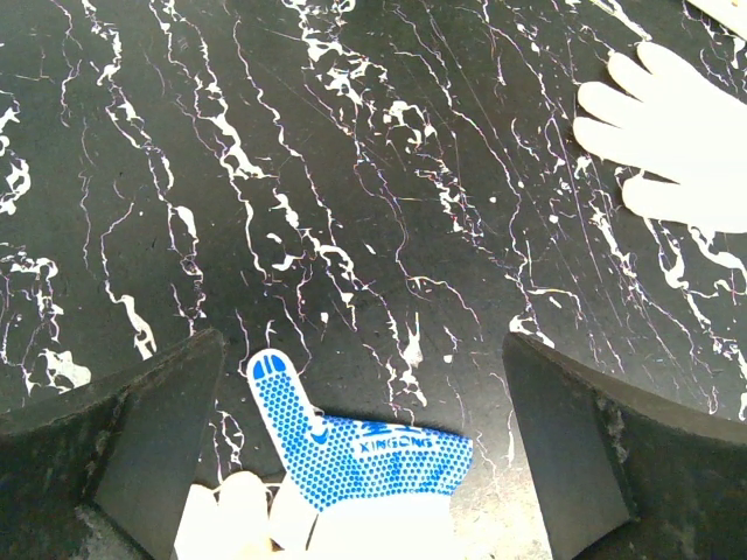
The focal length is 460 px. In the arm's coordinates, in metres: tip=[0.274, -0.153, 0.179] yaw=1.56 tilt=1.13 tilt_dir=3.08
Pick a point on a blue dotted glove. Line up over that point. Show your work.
Blue dotted glove: pixel (339, 460)
Where the gripper would land: (340, 374)
Gap right in the picture ≈ -0.001 m
Gap up in the picture ≈ -0.053 m
Picture right, in the arm's axes = (cos(yaw), sin(yaw)) = (cos(1.56), sin(1.56)) = (0.011, 1.000)
Picture up, in the arm's axes = (-sin(yaw), cos(yaw)) = (-1.000, 0.011)
Move = gap right × picture right + gap up × picture up = -0.001 × (0.011, 1.000) + (-0.053) × (-1.000, 0.011) = (0.053, -0.002) m
Goal = tip + move = (0.274, -0.153) + (0.053, -0.002) = (0.327, -0.155) m
Length of the move = √(0.053² + (-0.002)²) = 0.053 m
Lined up before the move (within 0.02 m)? 0.053 ≥ 0.02, so no
